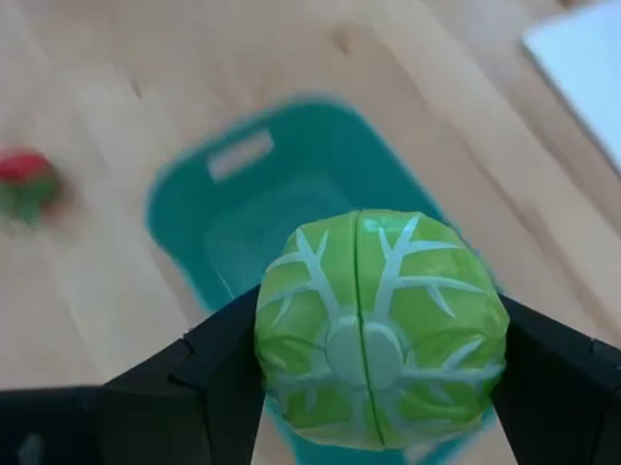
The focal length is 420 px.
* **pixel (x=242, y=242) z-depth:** 22.5 centimeters
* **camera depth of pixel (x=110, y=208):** 23.5 centimeters
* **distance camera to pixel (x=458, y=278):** 7.7 centimeters
